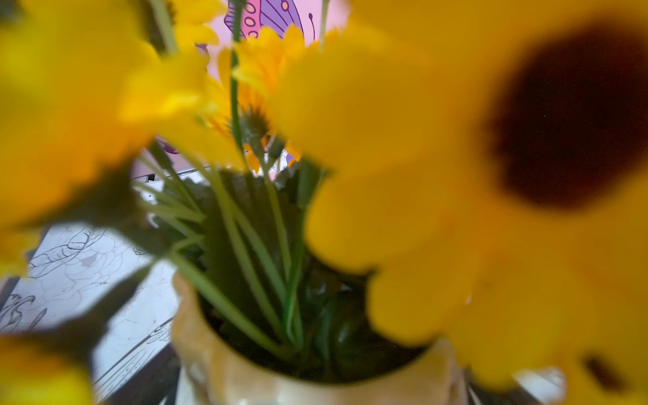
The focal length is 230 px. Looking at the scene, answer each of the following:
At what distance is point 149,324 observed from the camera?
0.467ft

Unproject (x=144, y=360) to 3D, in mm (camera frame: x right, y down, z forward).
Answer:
(-98, 86, 128)

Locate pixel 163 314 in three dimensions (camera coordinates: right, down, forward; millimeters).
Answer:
(-100, 70, 147)

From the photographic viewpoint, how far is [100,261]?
18.3 centimetres

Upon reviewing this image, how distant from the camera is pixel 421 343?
0.075m

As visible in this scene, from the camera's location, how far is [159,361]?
2.76 inches

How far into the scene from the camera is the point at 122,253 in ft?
0.615

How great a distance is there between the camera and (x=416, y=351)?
0.078m

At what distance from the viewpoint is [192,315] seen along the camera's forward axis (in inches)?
3.11

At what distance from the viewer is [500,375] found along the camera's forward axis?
6.1 centimetres

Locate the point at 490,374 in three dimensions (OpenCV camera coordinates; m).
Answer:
(0.047, 0.045, 0.062)

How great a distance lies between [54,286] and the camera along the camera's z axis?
0.548ft
